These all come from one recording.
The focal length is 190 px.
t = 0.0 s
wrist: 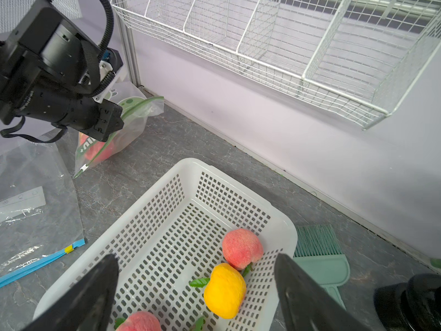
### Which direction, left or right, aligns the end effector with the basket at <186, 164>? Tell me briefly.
Left, I think.

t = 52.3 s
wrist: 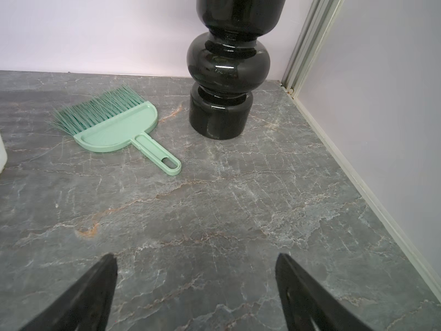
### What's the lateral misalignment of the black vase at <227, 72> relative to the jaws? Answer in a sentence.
That's 3.4 cm right.

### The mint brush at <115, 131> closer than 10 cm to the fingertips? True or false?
False

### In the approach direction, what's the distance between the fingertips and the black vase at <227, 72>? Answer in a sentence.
The black vase at <227, 72> is 16.3 cm ahead.

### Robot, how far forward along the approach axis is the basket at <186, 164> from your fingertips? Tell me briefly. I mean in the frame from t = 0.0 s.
30.4 cm forward.

